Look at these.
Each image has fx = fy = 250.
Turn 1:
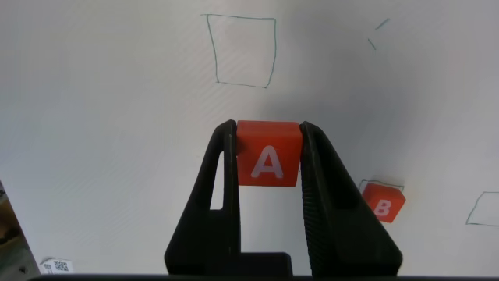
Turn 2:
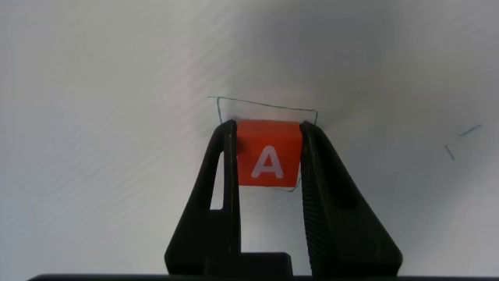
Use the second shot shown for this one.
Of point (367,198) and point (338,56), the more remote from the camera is point (367,198).
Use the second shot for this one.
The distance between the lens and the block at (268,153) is twelve centimetres.
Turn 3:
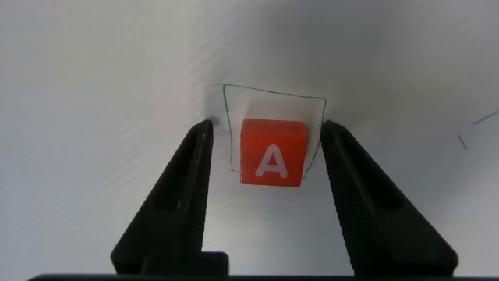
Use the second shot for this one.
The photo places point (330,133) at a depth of twelve centimetres.
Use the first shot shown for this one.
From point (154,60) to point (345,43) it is fourteen centimetres.
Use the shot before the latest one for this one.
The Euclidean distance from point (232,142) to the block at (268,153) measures two centimetres.
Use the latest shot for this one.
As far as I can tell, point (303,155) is eleven centimetres from the camera.
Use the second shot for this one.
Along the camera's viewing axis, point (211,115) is twelve centimetres out.
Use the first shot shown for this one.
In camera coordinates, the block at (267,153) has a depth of twelve centimetres.
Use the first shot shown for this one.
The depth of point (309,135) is eleven centimetres.
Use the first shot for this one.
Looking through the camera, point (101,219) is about twenty-seven centimetres away.
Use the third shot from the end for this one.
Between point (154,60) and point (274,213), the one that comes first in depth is point (154,60).
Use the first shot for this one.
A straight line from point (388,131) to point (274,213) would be thirteen centimetres long.
